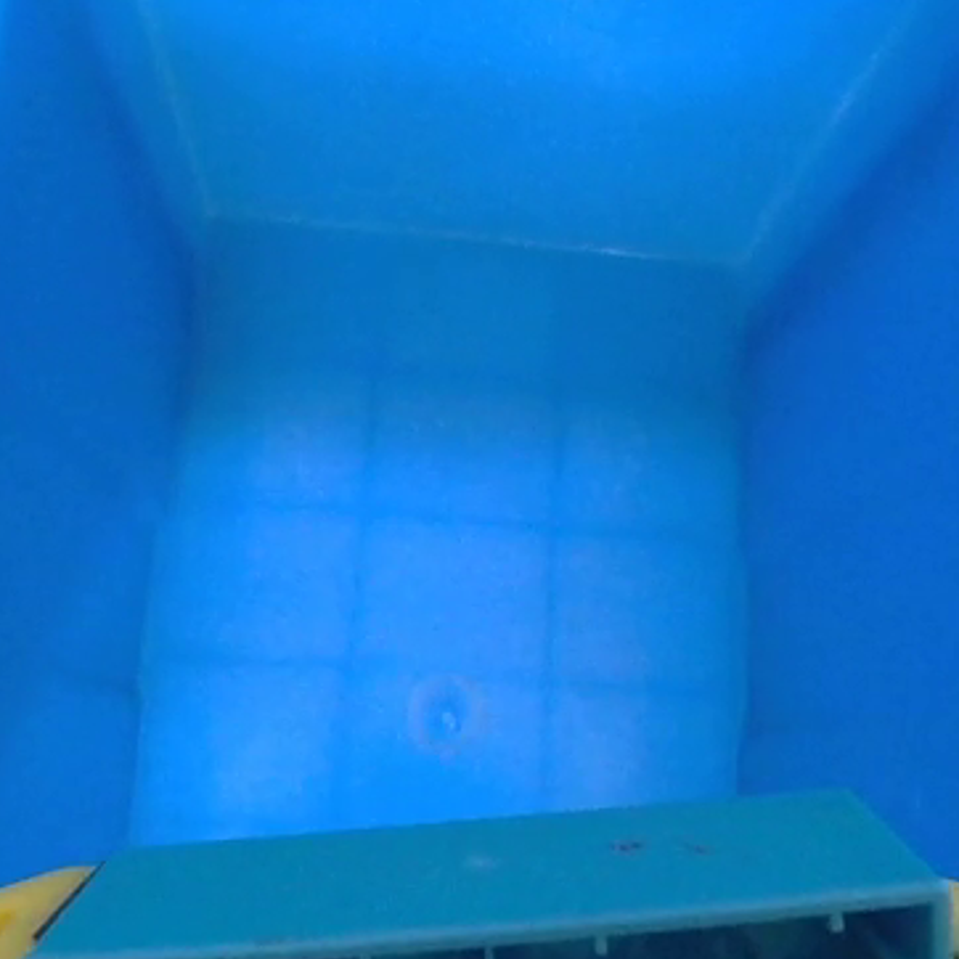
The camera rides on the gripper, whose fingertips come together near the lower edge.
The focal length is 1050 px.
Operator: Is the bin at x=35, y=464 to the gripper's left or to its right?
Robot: It's left for the bin at x=35, y=464.
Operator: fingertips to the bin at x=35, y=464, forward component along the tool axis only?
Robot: 7.1cm along the approach axis.
